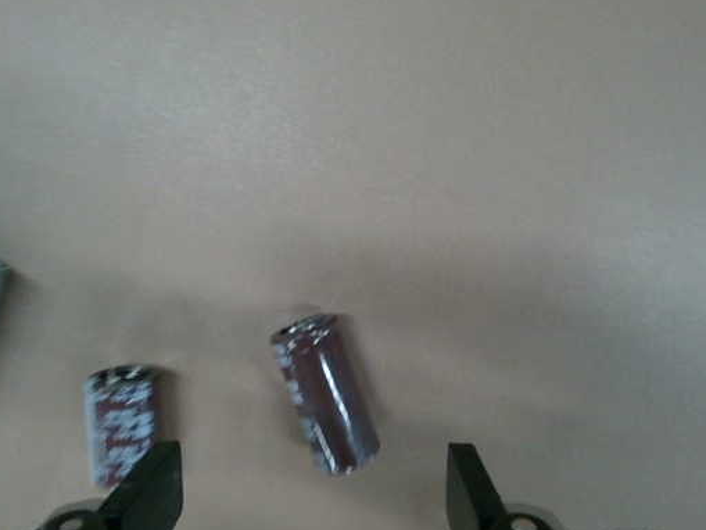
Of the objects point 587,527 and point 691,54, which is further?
point 587,527

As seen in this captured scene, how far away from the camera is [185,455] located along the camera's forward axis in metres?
0.247

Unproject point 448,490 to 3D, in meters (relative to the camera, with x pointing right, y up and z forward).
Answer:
(0.027, -0.063, 0.149)

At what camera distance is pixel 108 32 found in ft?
0.734

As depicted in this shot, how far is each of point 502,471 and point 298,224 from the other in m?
0.146

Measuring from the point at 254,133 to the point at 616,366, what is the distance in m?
0.188

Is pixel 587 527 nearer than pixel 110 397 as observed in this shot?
No

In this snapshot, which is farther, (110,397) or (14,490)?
(14,490)

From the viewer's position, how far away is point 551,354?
23.8cm

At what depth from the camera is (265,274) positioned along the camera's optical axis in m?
0.236

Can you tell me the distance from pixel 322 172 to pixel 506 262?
0.088 m

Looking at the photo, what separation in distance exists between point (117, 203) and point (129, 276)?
0.033m

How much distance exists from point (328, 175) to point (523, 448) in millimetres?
151

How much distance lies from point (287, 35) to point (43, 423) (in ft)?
0.681

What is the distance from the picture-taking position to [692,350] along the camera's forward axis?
0.777 ft

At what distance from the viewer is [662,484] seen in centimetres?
24.5

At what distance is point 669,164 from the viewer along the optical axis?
227mm

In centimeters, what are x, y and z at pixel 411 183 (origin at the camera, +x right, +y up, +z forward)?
(2.5, 3.4, 23.0)

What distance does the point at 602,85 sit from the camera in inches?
8.79

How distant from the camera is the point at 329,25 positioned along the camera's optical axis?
0.222m

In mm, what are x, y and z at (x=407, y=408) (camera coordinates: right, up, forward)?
(24, -65, 243)
